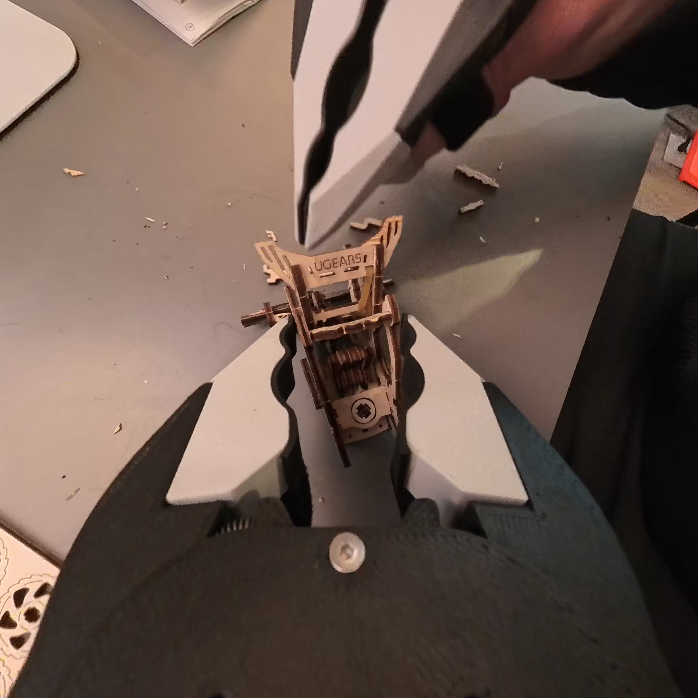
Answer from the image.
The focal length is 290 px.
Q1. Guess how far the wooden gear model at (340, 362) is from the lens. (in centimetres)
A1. About 13.8 cm.

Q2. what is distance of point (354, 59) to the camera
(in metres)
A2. About 0.114 m.

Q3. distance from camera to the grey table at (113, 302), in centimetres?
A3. About 16.9 cm.

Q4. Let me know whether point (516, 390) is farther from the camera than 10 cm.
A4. Yes.

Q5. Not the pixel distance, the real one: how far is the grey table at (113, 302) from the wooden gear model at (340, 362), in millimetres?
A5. About 140 mm.

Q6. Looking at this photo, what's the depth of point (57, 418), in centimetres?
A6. About 15.3 cm.

